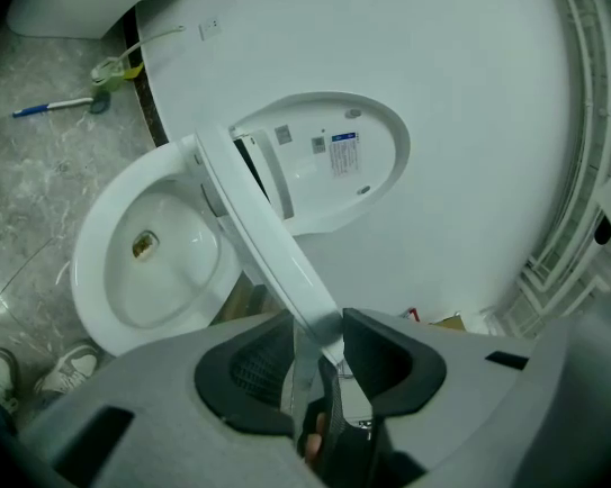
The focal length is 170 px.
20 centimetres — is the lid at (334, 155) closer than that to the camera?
No.
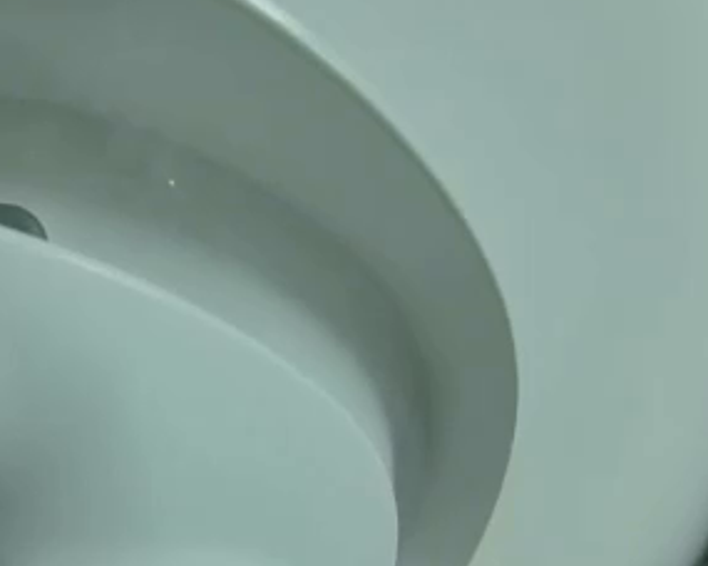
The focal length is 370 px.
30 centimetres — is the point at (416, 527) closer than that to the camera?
Yes.
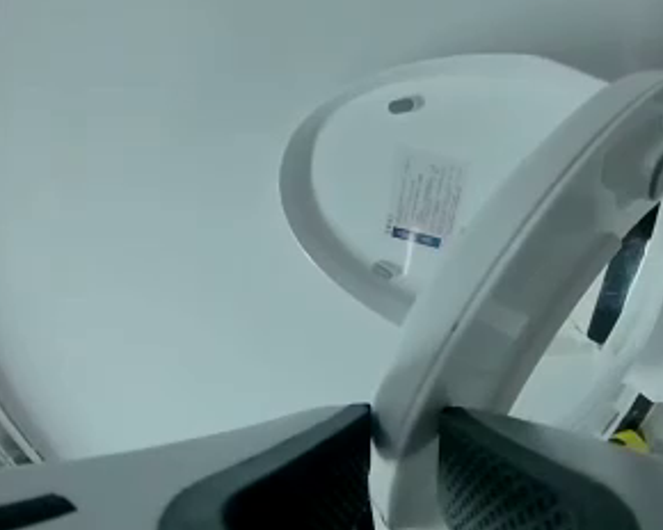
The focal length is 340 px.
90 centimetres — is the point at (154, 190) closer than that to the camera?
Yes.
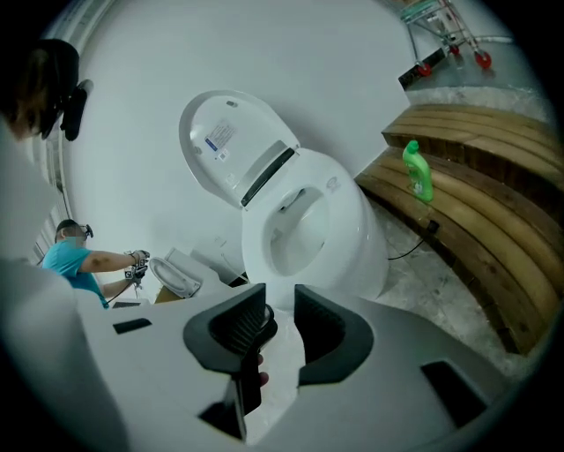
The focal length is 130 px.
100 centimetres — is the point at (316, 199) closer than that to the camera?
Yes.
